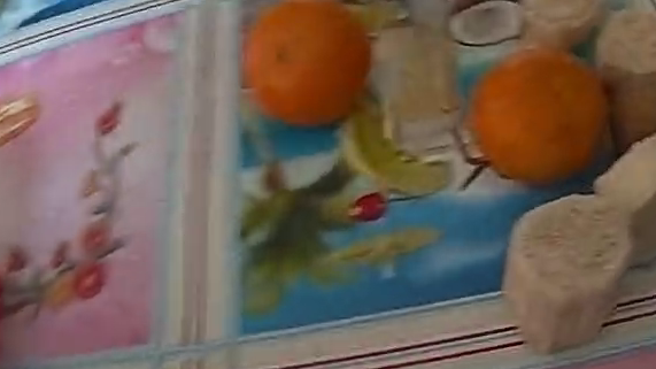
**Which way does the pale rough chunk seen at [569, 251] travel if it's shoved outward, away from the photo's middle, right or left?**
Right

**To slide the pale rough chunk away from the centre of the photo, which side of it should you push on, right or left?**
Left

